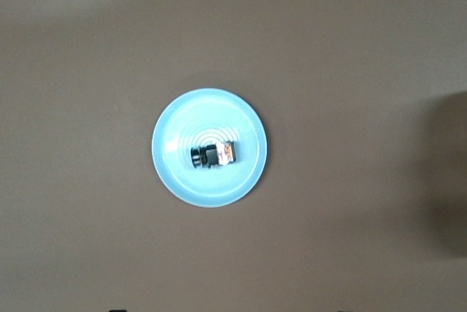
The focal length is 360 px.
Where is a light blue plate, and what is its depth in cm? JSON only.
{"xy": [206, 115], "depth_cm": 56.3}
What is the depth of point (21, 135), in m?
0.604
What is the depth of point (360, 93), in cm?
54.5
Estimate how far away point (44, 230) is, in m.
0.624
